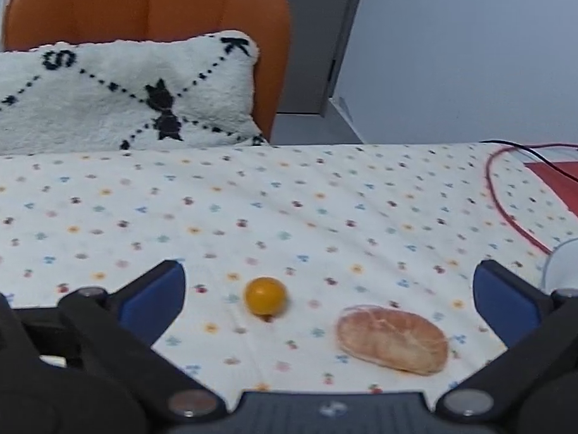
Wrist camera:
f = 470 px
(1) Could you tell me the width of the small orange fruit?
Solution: 26 mm.
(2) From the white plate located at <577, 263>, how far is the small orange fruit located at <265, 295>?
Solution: 261 mm.
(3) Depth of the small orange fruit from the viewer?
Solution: 273 mm.
